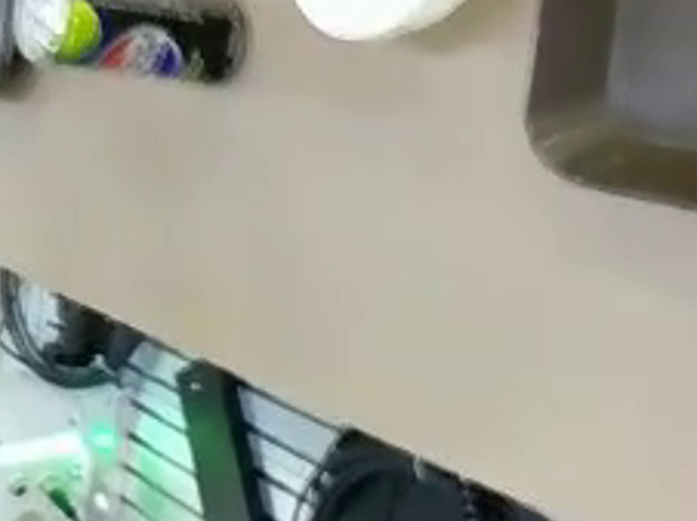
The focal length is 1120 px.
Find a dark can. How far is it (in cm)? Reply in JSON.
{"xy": [106, 20], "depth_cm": 53.4}
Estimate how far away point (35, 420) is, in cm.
98.3
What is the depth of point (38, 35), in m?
0.541
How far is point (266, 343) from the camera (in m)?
0.582
